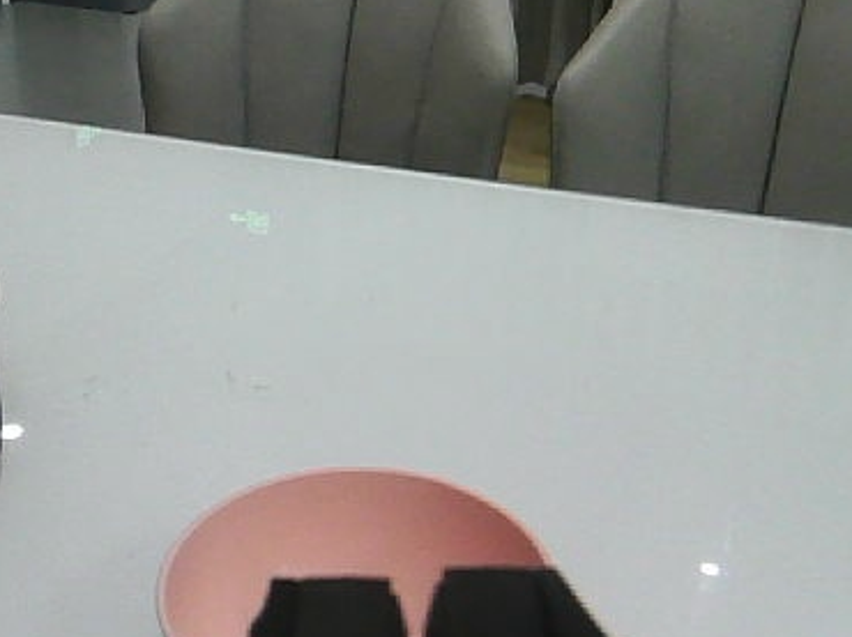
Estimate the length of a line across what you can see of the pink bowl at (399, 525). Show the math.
Real size ≈ 13.6 cm
Opposite edges: (160, 613), (521, 526)
Size in pixels = sqrt((521 - 160)^2 + (613 - 526)^2) = 371 px
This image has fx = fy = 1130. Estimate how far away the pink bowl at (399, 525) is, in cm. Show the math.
Depth = focal length * real size / size in pixels = 1130 * 13.6 / 371 = 41.4 cm
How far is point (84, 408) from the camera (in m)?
0.596
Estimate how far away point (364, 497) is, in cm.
45.0
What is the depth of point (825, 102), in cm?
124.3
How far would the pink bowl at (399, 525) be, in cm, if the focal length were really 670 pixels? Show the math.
Depth = focal length * real size / size in pixels = 670 * 13.6 / 371 = 24.6 cm
